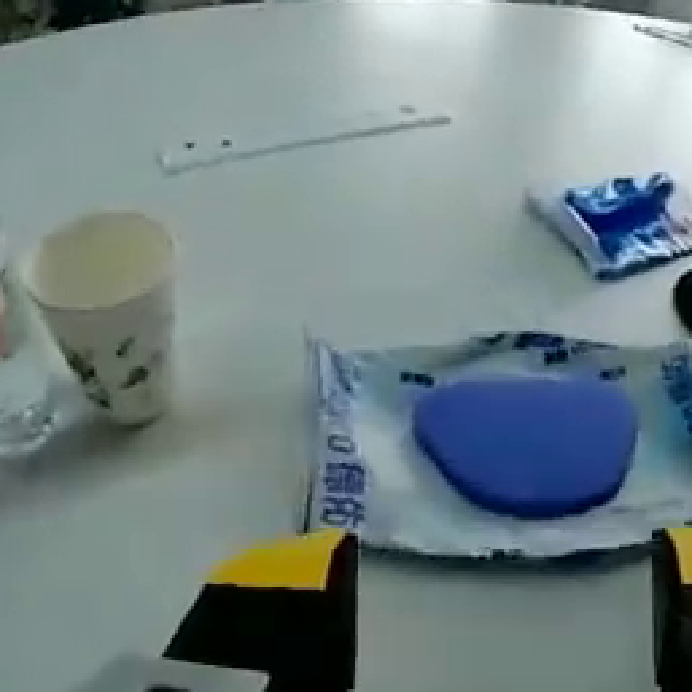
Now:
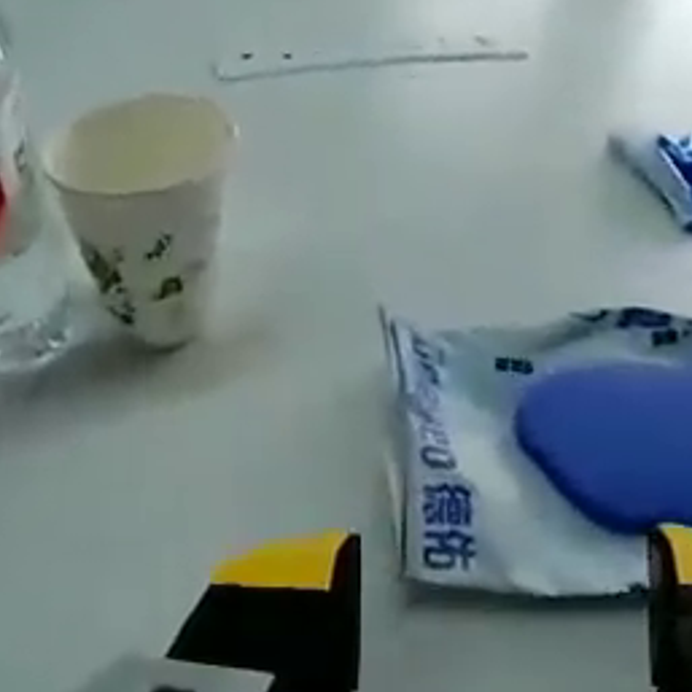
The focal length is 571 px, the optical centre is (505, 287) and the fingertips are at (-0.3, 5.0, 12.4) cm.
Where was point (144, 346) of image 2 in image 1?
[119, 424]
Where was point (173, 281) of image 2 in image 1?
[140, 370]
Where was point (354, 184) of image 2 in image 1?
[290, 266]
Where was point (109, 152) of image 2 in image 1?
[76, 266]
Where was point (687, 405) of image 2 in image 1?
[568, 411]
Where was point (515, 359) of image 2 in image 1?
[418, 374]
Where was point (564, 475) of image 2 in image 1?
[452, 467]
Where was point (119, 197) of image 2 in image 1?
[91, 311]
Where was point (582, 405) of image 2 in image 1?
[474, 411]
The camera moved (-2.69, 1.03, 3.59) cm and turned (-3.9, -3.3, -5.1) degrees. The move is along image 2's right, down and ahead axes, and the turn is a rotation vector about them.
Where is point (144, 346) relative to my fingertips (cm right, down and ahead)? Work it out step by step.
In image 1: (119, 424)
Lens distortion: too large to triangulate
Estimated depth: about 19.2 cm
Right of the camera: about -14.3 cm
Down from the camera: about 2.3 cm
Offset = (right, down, depth) - fingertips = (-14.3, 2.3, 19.2) - (-0.3, 5.0, 12.4) = (-14.0, -2.7, 6.8) cm
Between the fingers? no
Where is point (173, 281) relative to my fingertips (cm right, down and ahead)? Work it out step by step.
In image 1: (140, 370)
Lens distortion: too large to triangulate
Estimated depth: about 17.5 cm
Right of the camera: about -11.6 cm
Down from the camera: about -0.2 cm
Offset = (right, down, depth) - fingertips = (-11.6, -0.2, 17.5) - (-0.3, 5.0, 12.4) = (-11.3, -5.2, 5.1) cm
Between the fingers? no
